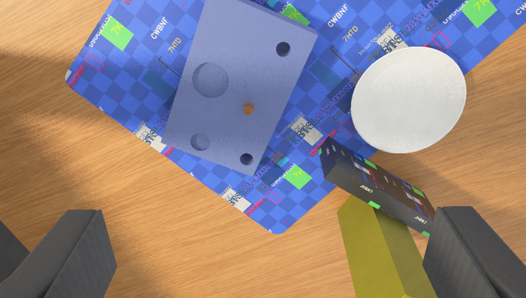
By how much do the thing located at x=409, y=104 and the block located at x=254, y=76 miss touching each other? 7.2 cm.
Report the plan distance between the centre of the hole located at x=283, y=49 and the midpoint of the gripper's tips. 2.3 cm.
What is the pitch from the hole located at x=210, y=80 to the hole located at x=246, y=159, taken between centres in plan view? 11.1 cm.
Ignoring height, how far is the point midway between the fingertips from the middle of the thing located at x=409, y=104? 18.9 cm.
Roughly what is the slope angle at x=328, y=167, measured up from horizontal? 90 degrees.
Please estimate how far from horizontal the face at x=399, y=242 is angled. 90 degrees.
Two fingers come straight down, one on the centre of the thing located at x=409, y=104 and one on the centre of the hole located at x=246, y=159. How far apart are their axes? 21.2 cm.
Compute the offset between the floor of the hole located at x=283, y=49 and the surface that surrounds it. 1.8 cm.
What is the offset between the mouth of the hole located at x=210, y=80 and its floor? 0.6 cm.
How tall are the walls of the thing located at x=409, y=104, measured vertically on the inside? 1.1 cm.
